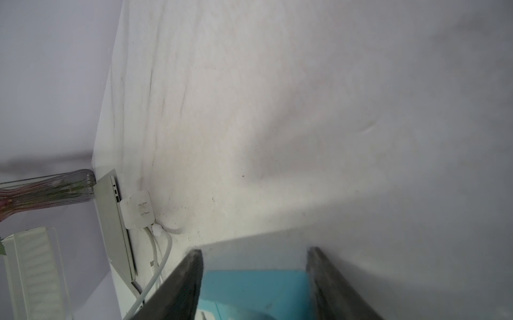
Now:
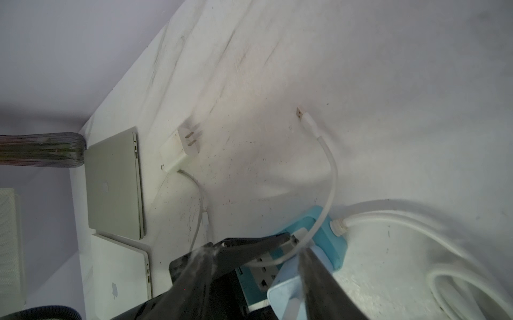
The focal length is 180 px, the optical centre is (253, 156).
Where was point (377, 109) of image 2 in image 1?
[300, 197]
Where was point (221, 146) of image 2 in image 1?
[166, 205]
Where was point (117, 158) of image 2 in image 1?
[107, 199]
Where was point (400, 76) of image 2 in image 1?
[324, 149]
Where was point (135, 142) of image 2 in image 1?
[115, 186]
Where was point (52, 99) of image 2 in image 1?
[53, 146]
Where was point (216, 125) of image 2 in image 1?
[159, 181]
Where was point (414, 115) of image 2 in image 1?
[351, 220]
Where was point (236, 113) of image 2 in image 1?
[170, 171]
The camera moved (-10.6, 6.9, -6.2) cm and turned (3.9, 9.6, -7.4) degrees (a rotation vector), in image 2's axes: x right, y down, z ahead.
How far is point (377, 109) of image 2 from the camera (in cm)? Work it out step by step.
Same point in image 1: (300, 197)
Lens distortion: small
With the camera's turn undone = (300, 197) rotated by (-3.9, -9.6, 7.4) degrees = (263, 213)
Parallax in x = 263 − 377 = -114 px
Pixels from centre = 263 − 253 = 10 px
Depth = (focal length × move right − pixels from centre × move ahead) ÷ parallax = (180 × (-10.6) − 10 × (-6.2)) ÷ (-114) = (-1908 − (-62)) ÷ (-114) = -1846 ÷ (-114) = 16.2 cm
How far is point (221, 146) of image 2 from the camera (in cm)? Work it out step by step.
Same point in image 1: (166, 205)
Lens distortion: small
With the camera's turn undone = (166, 205) rotated by (-3.9, -9.6, 7.4) degrees = (115, 209)
Parallax in x = 115 − 221 = -106 px
Pixels from centre = 115 − 253 = -138 px
Depth = (focal length × move right − pixels from centre × move ahead) ÷ parallax = (180 × (-10.6) − (-138) × (-6.2)) ÷ (-106) = (-1908 − 855.6) ÷ (-106) = -2763.6 ÷ (-106) = 26.1 cm
